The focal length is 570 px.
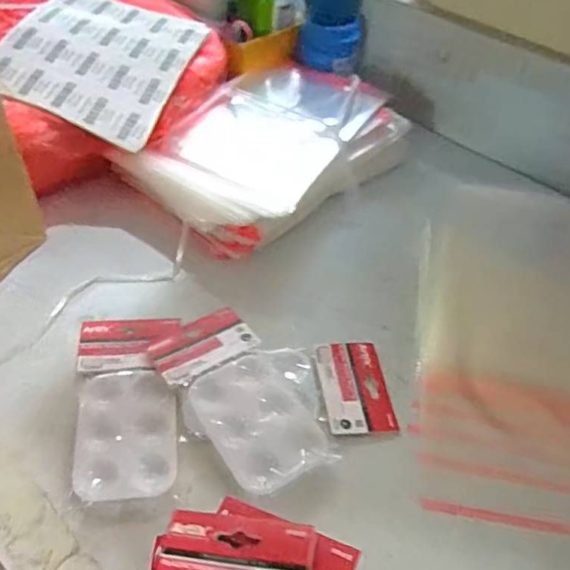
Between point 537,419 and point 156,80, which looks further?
point 156,80

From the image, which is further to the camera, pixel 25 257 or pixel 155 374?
pixel 25 257

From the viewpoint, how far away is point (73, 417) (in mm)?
494

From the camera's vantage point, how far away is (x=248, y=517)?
0.37 m

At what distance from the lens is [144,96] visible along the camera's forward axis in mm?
675

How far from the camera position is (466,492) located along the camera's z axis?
0.48 m

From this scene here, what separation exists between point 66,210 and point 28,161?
68 millimetres

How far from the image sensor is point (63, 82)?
651 mm

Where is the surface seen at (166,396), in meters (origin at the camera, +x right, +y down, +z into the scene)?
(-0.107, 0.101, 0.503)

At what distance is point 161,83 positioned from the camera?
2.273 feet

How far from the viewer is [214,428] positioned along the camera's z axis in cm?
48.3

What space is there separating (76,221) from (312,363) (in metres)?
0.34

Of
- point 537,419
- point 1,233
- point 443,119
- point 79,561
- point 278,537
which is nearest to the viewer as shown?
point 278,537

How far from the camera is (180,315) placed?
0.58 m

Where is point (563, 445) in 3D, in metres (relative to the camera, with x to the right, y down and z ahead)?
(0.246, 0.143, 0.512)

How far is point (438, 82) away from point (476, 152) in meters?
0.11

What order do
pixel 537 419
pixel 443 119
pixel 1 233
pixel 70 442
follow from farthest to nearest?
pixel 443 119 > pixel 1 233 > pixel 537 419 > pixel 70 442

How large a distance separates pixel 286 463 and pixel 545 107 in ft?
1.83

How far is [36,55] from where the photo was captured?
66.1 cm

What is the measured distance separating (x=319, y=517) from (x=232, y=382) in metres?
0.14

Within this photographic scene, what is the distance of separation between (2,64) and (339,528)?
0.60 meters

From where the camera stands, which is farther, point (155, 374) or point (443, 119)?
point (443, 119)

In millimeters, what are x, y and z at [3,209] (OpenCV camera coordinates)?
(-291, -78, 578)
